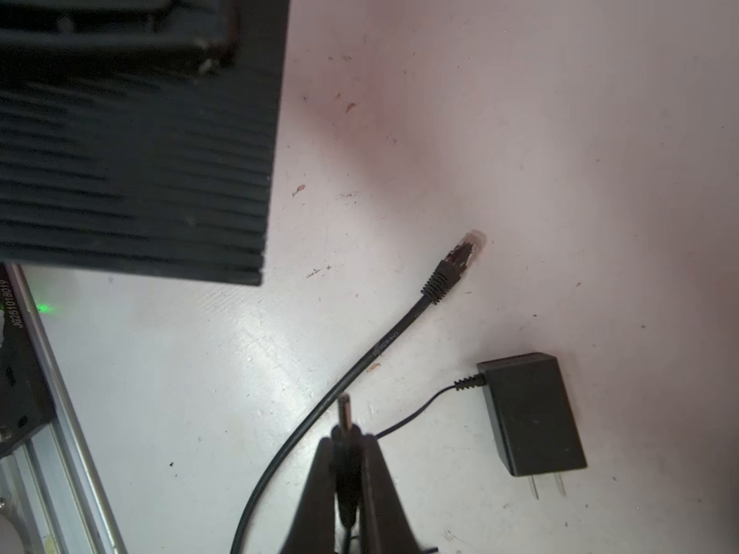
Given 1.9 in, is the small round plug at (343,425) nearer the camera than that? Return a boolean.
false
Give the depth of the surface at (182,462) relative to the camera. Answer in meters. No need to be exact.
0.21 m
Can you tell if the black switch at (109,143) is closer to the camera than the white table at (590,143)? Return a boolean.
true
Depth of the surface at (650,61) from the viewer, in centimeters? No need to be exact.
19 cm
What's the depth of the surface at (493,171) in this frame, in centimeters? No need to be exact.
20 cm
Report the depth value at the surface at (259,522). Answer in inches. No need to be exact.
8 in
